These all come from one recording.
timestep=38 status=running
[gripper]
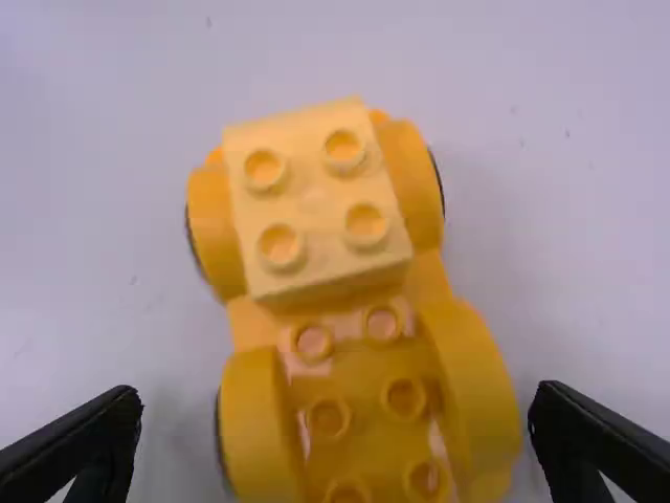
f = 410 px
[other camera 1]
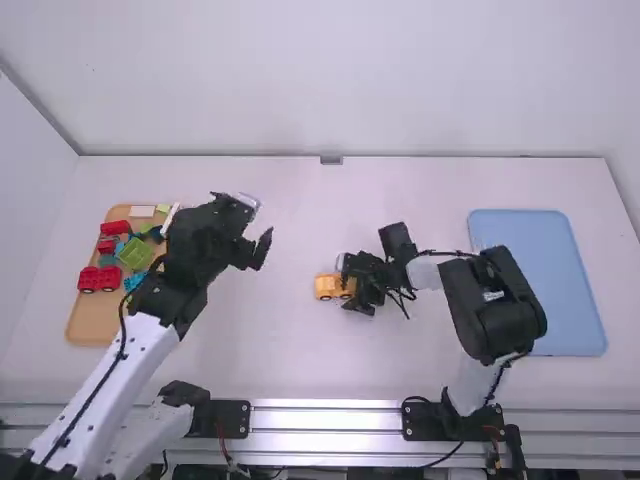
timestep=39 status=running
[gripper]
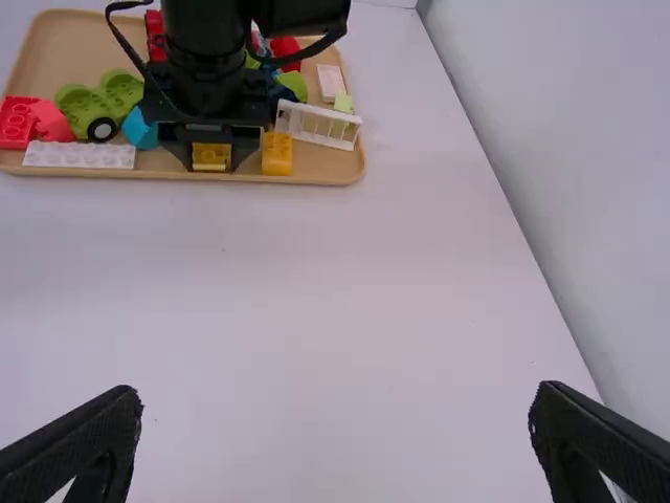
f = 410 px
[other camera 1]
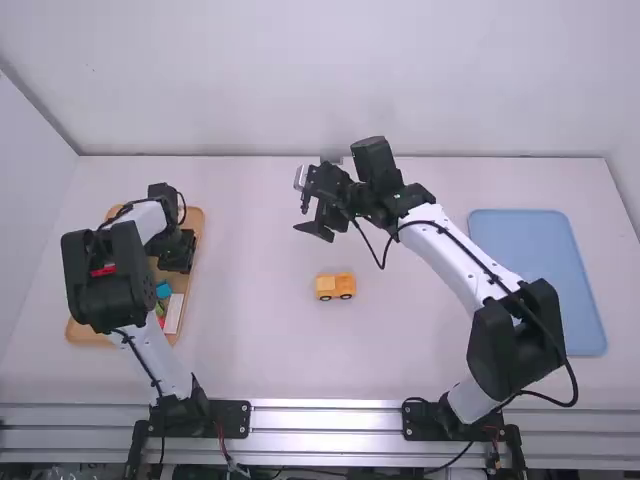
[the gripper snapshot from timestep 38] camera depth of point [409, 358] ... 3 inches
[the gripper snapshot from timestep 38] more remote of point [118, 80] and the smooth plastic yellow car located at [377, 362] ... Point [118, 80]
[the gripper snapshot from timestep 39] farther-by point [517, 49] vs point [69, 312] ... 8 inches
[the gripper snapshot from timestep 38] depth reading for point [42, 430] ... 3 inches
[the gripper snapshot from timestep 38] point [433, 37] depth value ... 5 inches
